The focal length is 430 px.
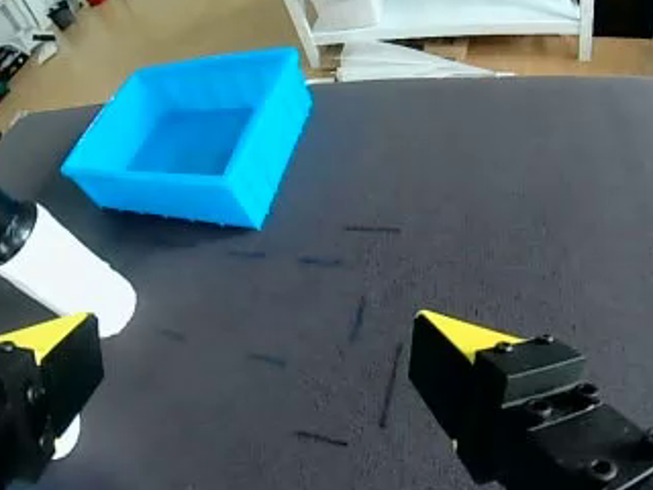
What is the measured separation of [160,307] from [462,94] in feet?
1.112

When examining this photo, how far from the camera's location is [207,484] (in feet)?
0.850

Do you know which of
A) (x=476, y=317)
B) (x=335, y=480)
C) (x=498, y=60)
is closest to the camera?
(x=335, y=480)

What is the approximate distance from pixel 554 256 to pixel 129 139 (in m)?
0.454

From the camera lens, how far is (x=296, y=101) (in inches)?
15.66

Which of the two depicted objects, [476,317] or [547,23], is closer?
[476,317]

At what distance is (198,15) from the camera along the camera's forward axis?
2578 millimetres

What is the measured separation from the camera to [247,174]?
0.337 meters

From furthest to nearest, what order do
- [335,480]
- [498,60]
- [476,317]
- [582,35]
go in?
[498,60] → [582,35] → [476,317] → [335,480]

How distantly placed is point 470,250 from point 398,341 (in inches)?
3.30

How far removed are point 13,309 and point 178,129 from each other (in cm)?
30.2

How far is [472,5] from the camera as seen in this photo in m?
1.397

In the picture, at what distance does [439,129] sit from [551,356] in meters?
0.318

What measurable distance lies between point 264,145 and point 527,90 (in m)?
0.254

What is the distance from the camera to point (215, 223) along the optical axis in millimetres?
386

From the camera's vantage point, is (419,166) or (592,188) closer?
(592,188)

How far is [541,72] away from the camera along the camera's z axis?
1.328m

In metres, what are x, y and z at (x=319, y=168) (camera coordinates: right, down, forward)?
(-0.006, -0.069, 0.387)

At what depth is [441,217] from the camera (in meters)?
0.325

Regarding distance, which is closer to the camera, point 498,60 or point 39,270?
point 39,270

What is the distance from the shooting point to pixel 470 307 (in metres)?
0.282

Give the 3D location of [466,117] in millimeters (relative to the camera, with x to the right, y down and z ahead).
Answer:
(130, -111, 367)

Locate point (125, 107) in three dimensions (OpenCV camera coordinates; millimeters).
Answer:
(-235, -157, 449)
